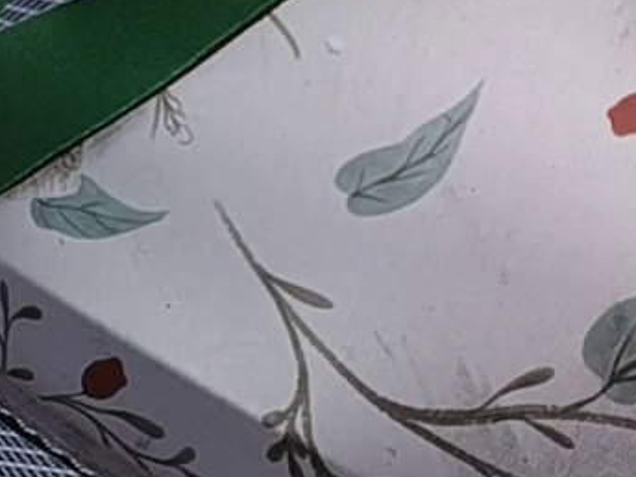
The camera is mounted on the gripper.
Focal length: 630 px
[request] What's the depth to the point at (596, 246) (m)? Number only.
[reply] 0.084
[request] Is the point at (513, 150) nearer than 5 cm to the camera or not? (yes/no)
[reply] No.
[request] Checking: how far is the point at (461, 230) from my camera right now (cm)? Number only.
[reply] 9.0
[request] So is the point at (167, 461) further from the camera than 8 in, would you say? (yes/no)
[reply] No.
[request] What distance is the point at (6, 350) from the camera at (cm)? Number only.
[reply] 12.0
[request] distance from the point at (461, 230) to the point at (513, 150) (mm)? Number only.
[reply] 14
